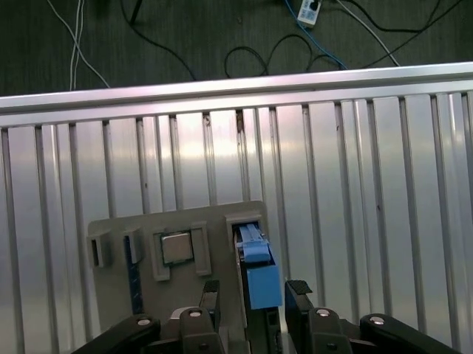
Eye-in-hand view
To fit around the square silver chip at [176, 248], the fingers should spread 32 mm.
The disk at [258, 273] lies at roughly 189 mm from the camera.
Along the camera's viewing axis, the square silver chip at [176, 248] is 329 mm out.
